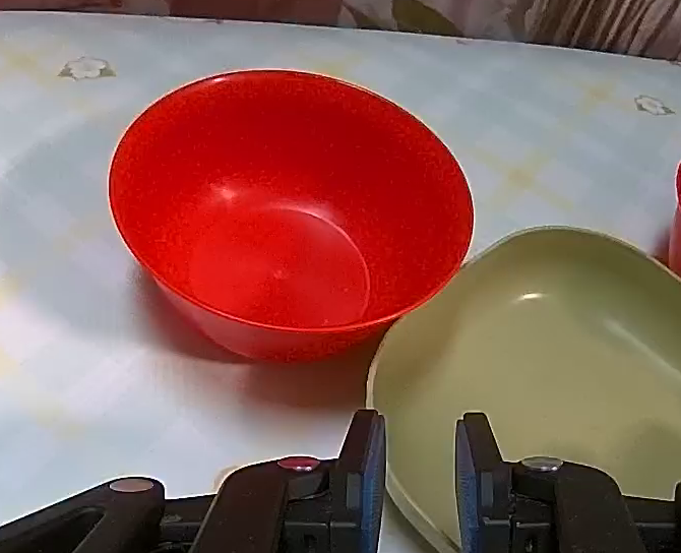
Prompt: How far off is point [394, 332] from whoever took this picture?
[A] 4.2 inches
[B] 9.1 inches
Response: [B]

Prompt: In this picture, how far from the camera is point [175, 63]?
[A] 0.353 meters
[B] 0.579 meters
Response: [A]

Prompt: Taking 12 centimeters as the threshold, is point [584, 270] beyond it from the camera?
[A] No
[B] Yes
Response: [B]

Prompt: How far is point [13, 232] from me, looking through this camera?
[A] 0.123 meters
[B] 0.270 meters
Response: [B]

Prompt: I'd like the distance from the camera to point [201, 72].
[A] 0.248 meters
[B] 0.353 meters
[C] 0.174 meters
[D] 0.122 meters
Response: [B]

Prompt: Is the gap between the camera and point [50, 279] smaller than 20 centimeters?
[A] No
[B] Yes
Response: [A]

